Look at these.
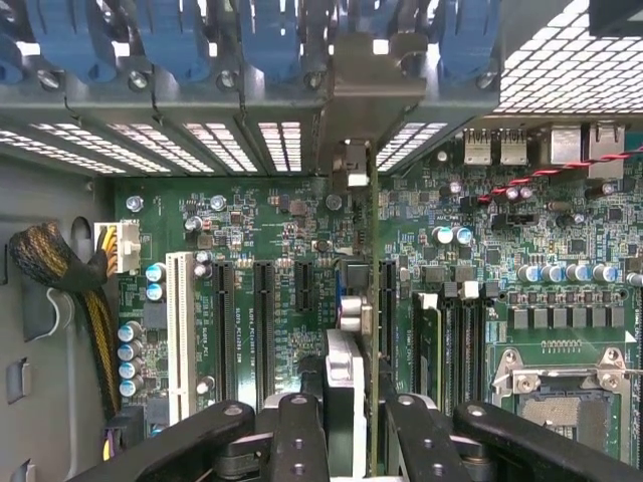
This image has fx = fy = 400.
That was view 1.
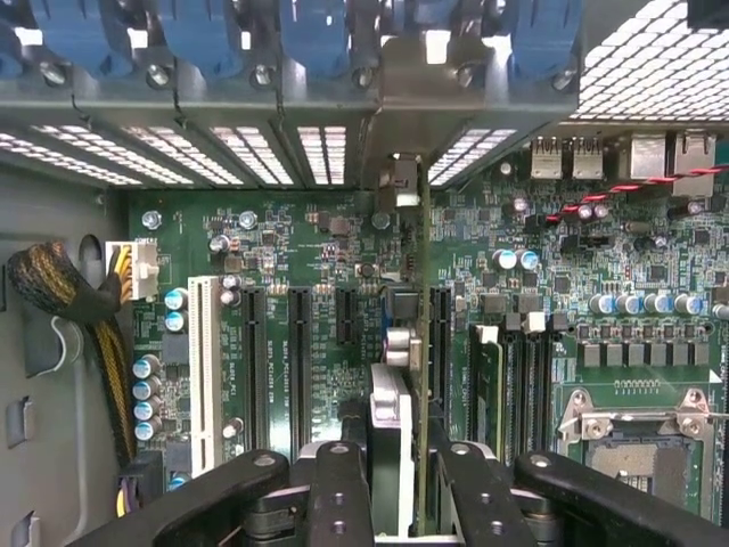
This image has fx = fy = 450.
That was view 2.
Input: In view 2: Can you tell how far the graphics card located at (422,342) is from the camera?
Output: Looks like 0.129 m.
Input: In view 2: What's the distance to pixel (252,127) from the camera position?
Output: Its depth is about 0.104 m.
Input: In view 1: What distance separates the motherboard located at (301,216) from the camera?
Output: The depth is 0.202 m.
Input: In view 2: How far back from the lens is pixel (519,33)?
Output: Around 0.079 m.
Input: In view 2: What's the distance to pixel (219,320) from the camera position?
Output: 0.196 m.
